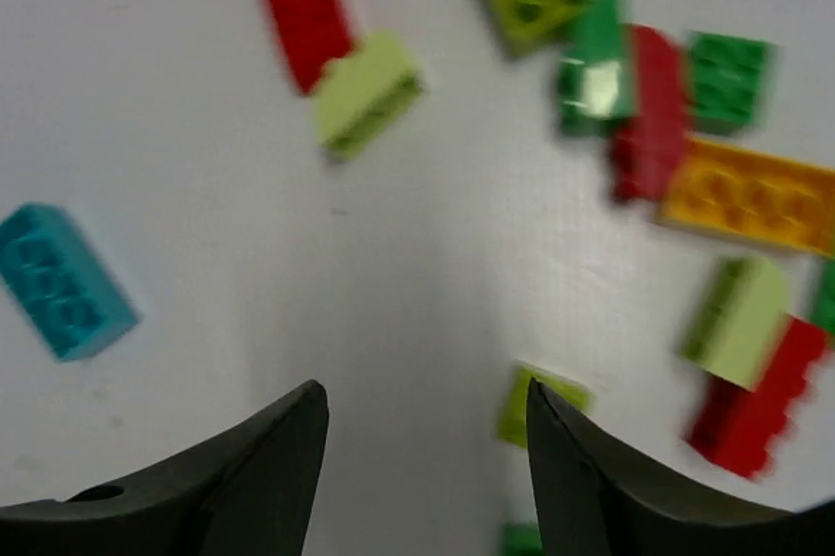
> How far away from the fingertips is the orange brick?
About 155 mm from the orange brick.
